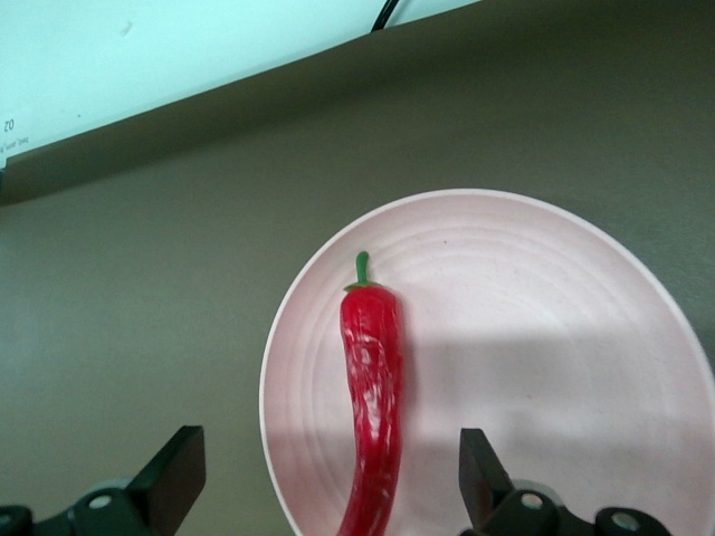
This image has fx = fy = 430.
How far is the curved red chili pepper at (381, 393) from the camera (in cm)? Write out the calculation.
Real span ≈ 2.5 cm
Opposite edges: (350, 393), (403, 394)
Apparent span = √((403 - 350)² + (394 - 393)²) = 53 px
Distance = focal length × real span / apparent span = 430 × 2.5 / 53 = 20.3 cm
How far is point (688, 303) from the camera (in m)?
0.179
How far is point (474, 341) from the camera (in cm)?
20.6
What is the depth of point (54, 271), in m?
0.355
